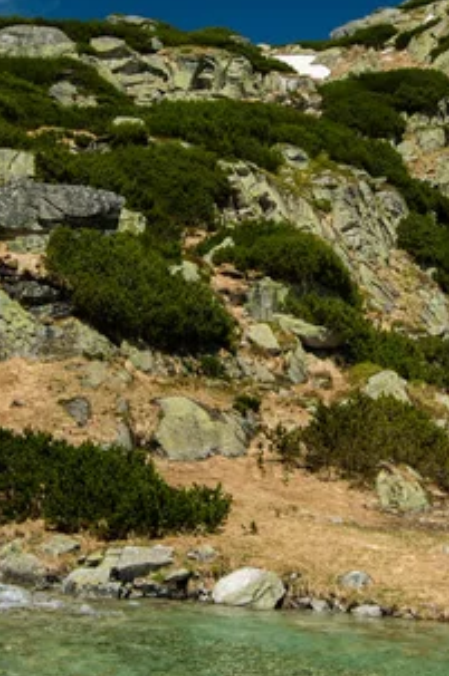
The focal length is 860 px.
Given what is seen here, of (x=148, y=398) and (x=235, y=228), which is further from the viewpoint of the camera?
(x=235, y=228)

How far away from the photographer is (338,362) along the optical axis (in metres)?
23.1

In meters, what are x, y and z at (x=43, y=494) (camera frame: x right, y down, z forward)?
(-2.92, 2.49, 14.01)

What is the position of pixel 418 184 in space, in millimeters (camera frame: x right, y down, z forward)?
(7847, -6255, 34398)

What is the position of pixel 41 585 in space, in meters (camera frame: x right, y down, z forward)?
(-2.57, 3.44, 12.28)

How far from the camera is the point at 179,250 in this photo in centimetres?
2457

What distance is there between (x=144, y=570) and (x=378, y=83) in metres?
40.3

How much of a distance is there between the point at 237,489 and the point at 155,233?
10.8m

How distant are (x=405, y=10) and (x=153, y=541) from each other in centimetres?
6877

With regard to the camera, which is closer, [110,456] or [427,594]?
[427,594]

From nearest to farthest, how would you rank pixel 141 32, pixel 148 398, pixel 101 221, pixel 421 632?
1. pixel 421 632
2. pixel 148 398
3. pixel 101 221
4. pixel 141 32

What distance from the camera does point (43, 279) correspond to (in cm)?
2110

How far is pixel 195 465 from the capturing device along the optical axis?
58.1ft

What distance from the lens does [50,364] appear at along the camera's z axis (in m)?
19.9

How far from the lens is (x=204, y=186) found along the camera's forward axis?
27.5 m

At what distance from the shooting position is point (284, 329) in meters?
23.4

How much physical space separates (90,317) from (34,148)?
328 inches

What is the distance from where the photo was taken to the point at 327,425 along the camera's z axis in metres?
19.1

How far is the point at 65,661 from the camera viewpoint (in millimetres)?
8929

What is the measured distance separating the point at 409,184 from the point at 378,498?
766 inches

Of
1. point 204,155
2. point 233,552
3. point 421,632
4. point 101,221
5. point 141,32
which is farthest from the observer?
point 141,32

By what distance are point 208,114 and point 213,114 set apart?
0.18 metres
